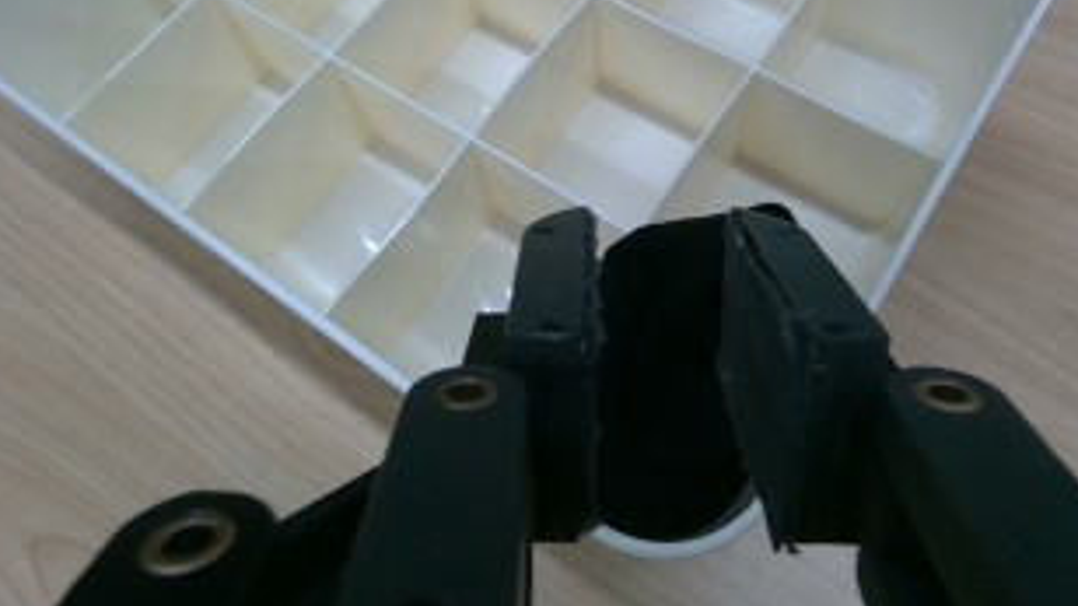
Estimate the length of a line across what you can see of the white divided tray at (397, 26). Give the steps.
Real size ~ 28.4 cm
Edge pixels: (8, 96), (992, 96)
Size in the image = 992 - 8 = 984 px
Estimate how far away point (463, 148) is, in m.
0.22
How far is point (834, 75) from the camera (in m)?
0.28
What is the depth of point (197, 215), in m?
0.22
